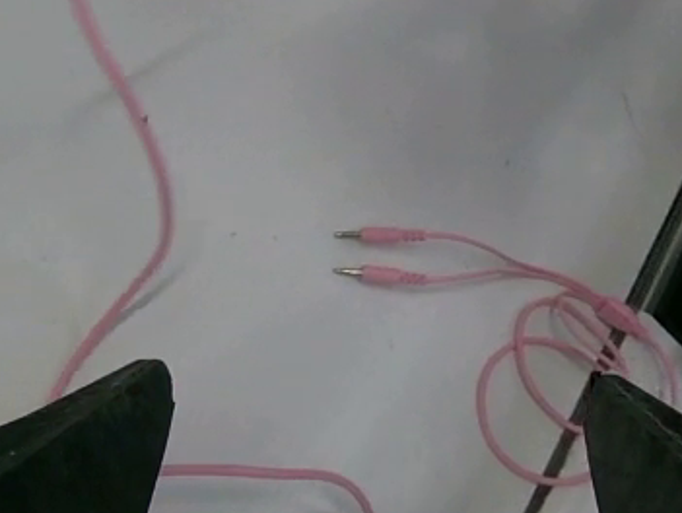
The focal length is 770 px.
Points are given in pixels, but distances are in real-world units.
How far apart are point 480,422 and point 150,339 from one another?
174 millimetres

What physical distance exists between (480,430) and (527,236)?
0.449ft

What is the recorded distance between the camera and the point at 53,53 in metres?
0.382

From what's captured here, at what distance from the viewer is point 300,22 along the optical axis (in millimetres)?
465

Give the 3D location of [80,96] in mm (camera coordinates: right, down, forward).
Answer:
(-123, -76, 379)

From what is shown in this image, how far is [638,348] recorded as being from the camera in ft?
1.533

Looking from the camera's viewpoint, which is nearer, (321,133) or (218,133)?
(218,133)

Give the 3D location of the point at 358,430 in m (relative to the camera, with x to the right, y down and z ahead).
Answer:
(0.009, 0.084, 0.364)

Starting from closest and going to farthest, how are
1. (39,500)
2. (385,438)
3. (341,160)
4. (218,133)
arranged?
(39,500)
(385,438)
(218,133)
(341,160)

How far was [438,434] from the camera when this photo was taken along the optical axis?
1.256 ft

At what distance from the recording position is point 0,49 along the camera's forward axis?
0.371 meters

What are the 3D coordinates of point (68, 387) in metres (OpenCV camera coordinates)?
(-0.110, 0.054, 0.317)

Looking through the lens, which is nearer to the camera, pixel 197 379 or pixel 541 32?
pixel 197 379

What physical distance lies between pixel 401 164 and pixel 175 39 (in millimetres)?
140

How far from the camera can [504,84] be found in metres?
0.526

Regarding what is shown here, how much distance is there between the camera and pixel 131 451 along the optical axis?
0.431ft

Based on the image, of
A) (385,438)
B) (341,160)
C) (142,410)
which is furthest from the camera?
(341,160)

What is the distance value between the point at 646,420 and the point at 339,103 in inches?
14.27

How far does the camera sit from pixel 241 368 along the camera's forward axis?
1.157 ft

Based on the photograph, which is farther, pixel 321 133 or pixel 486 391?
pixel 321 133

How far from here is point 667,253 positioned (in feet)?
1.711

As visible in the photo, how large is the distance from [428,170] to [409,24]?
11.2 centimetres

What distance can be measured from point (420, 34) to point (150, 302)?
270mm
